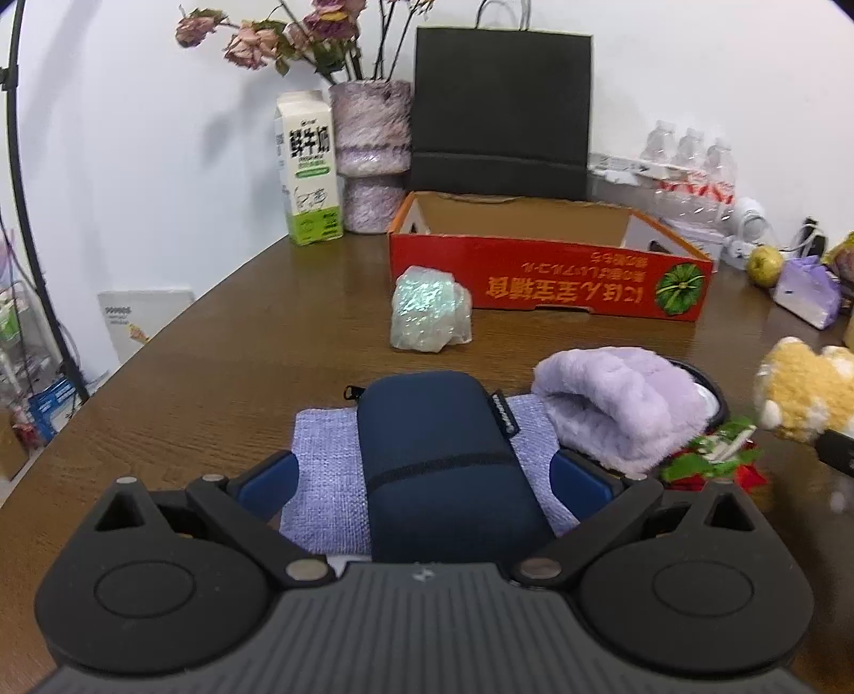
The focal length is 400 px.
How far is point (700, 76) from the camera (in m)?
0.43
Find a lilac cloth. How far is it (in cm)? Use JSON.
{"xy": [329, 480], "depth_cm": 17.9}
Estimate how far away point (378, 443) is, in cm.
17.5
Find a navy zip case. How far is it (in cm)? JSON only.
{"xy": [439, 459], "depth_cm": 16.2}
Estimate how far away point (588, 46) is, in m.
0.38
